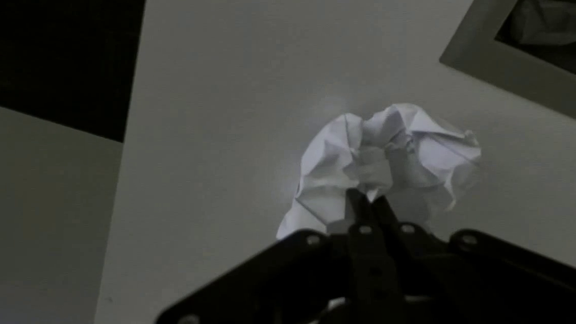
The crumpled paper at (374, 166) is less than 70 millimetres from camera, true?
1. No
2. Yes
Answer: 1
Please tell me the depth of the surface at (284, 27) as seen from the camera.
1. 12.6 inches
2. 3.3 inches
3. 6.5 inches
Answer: 3
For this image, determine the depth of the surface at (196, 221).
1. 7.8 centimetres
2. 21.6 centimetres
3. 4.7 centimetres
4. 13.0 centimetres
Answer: 2
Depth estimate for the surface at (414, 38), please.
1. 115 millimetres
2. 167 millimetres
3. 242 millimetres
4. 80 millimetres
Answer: 2
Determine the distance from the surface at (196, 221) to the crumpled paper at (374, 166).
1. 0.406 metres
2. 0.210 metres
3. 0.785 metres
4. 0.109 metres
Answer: 4
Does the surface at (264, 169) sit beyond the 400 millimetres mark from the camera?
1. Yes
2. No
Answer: 2
